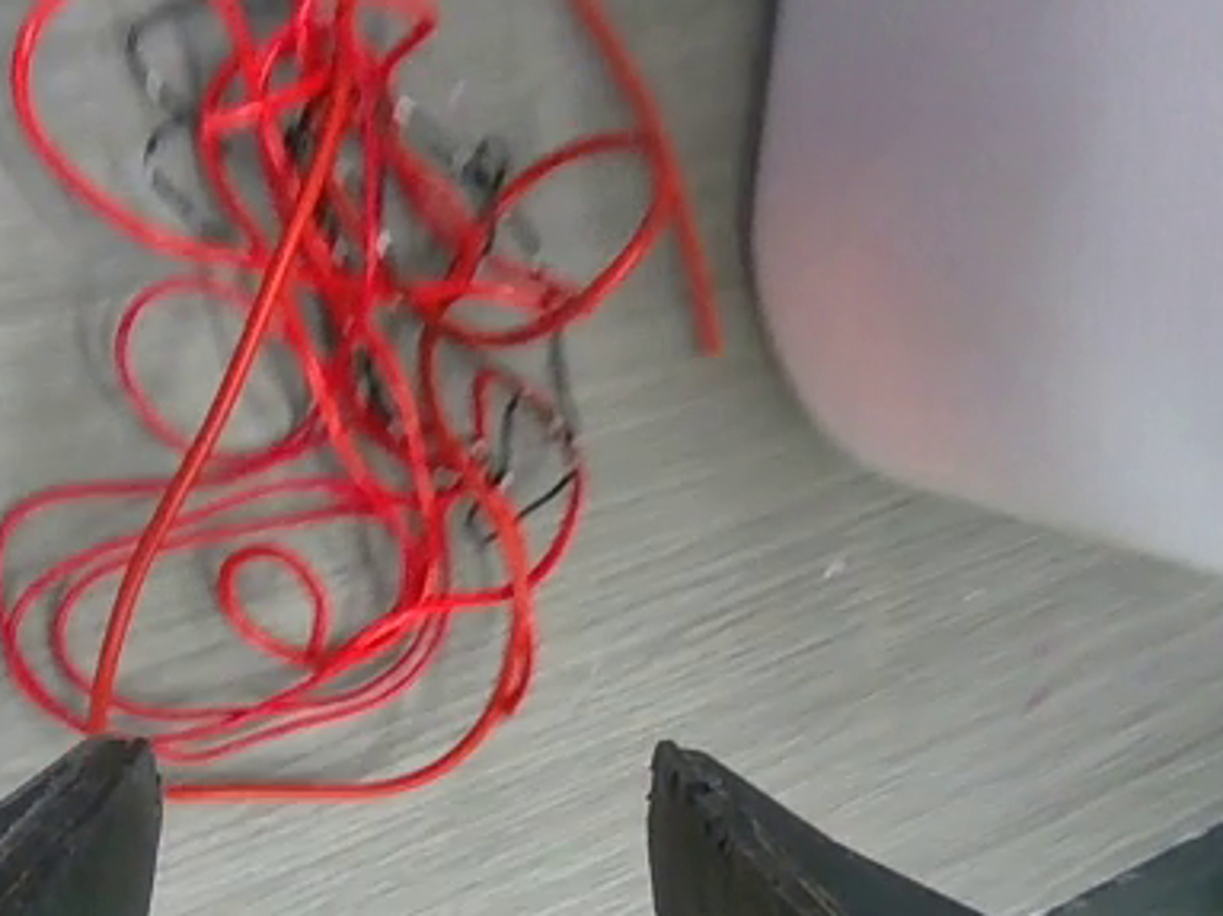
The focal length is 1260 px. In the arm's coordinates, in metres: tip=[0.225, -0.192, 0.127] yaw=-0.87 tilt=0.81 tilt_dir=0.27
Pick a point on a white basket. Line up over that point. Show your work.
White basket: pixel (1096, 100)
Where the gripper would land: (179, 632)
Gap right in the picture ≈ 0.103 m
Gap up in the picture ≈ 0.087 m
Picture right, in the arm's axes = (cos(yaw), sin(yaw)) = (cos(-0.87), sin(-0.87)) = (0.645, -0.764)
Picture up, in the arm's axes = (-sin(yaw), cos(yaw)) = (0.764, 0.645)
Move = gap right × picture right + gap up × picture up = 0.103 × (0.645, -0.764) + 0.087 × (0.764, 0.645) = (0.133, -0.023) m
Target = tip + move = (0.225, -0.192) + (0.133, -0.023) = (0.358, -0.215) m
Length of the move = √(0.133² + (-0.023)²) = 0.135 m
Lined up already (within 0.02 m)? 0.135 ≥ 0.02, so no
